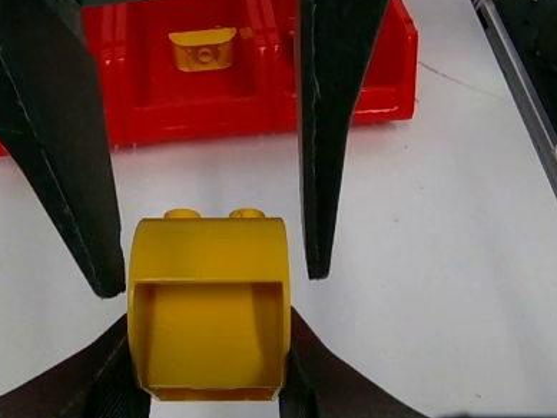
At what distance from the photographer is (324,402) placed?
0.271 feet

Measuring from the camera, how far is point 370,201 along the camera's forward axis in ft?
1.53

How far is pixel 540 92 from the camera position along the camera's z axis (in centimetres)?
53.2

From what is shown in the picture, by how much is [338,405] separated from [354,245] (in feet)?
1.19

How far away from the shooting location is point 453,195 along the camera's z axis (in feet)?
1.55

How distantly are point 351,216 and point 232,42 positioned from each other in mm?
202

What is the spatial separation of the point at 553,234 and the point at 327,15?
0.42m

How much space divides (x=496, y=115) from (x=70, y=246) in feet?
1.57

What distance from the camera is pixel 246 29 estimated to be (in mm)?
482

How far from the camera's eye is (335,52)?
103 millimetres

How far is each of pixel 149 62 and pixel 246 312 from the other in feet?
1.54

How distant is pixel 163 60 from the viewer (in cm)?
54.6

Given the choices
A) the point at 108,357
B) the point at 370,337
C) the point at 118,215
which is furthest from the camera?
the point at 370,337

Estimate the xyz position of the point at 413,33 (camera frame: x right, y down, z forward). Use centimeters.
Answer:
(10.7, -14.0, 46.7)

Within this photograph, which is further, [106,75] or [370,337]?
[106,75]

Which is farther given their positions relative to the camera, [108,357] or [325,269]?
[325,269]

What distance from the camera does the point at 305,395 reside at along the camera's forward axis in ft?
0.28

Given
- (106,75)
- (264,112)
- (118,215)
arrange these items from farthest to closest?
(264,112) > (106,75) > (118,215)

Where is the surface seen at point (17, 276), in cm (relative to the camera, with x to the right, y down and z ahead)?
(-19.8, 5.2, 41.0)

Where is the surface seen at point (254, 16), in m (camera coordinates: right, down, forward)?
(-0.021, -0.157, 0.469)

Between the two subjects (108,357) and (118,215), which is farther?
(118,215)

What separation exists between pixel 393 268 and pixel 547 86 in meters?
0.25

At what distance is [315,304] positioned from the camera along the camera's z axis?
1.349 ft
